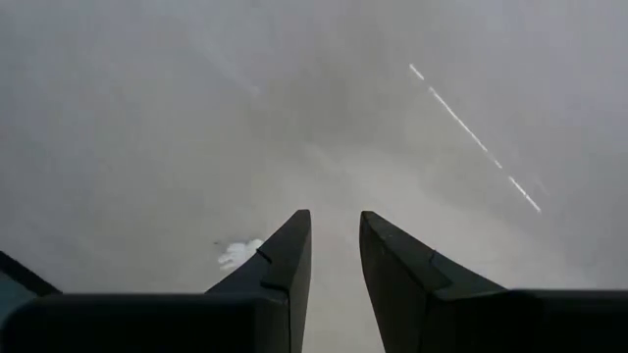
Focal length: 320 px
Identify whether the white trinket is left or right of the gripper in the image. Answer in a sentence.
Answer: That's left.
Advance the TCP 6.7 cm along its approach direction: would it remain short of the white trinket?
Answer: Yes
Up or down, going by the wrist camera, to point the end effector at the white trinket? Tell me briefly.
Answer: Needs to go down.
